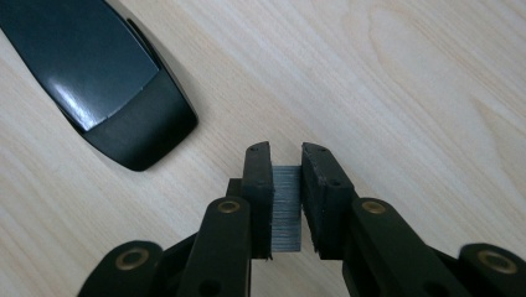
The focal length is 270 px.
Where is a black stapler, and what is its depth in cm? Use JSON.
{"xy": [92, 58], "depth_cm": 12.1}
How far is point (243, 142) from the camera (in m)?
0.133
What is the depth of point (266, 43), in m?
0.138
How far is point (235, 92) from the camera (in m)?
0.136
